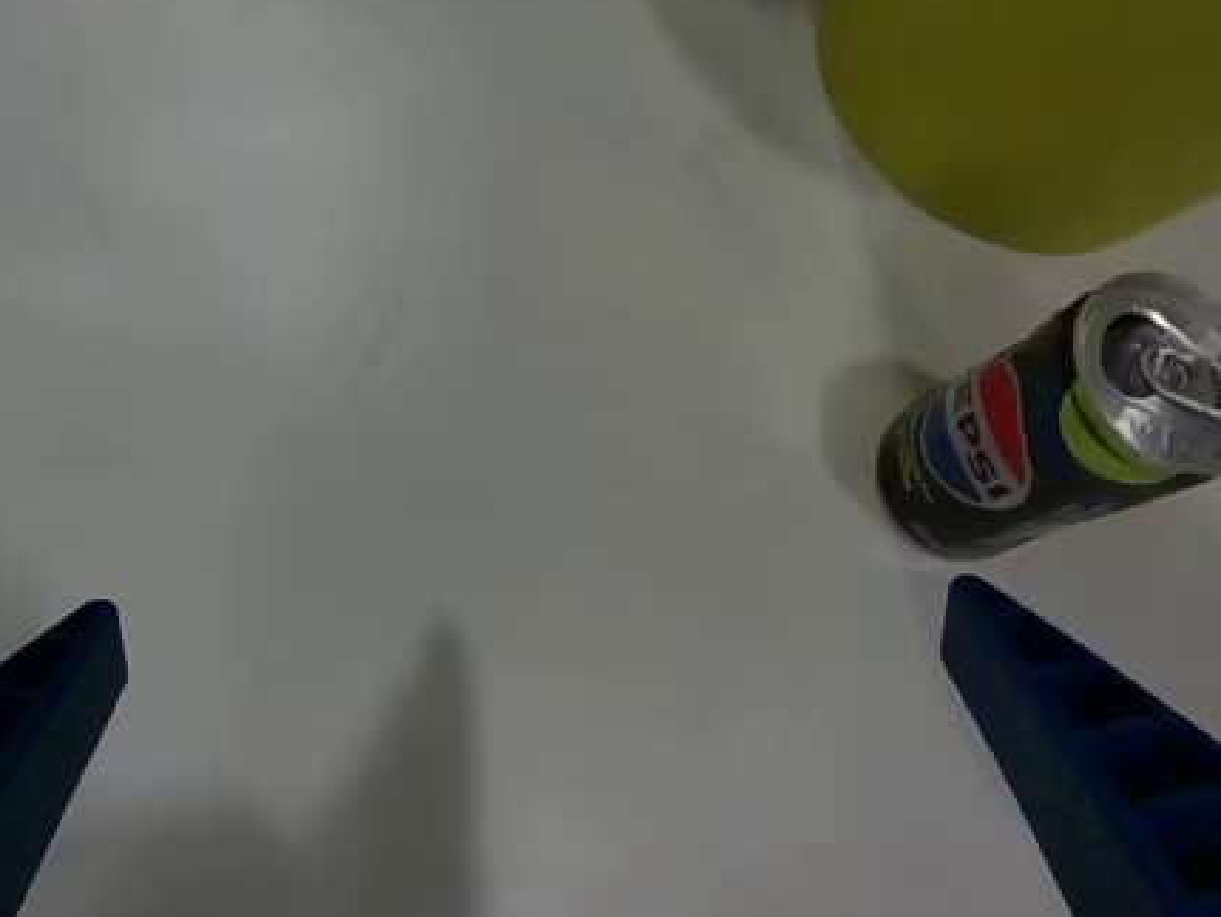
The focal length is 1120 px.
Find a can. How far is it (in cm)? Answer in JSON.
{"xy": [1134, 390], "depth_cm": 26.1}
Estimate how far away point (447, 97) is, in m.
0.376
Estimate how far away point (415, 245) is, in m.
0.351
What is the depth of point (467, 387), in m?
0.335
